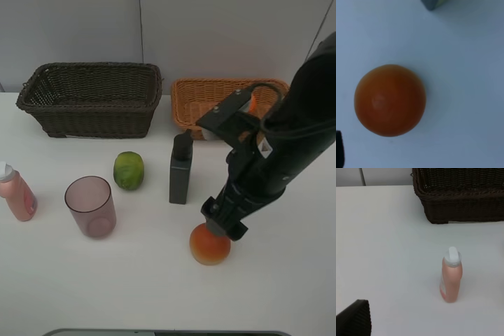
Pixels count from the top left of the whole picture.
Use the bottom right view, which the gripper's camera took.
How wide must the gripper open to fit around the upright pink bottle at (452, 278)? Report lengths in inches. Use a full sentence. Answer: Side to side, the width of the upright pink bottle at (452, 278) is about 1.4in.
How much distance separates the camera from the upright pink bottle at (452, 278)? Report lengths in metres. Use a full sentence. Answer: The camera is separated from the upright pink bottle at (452, 278) by 0.343m.
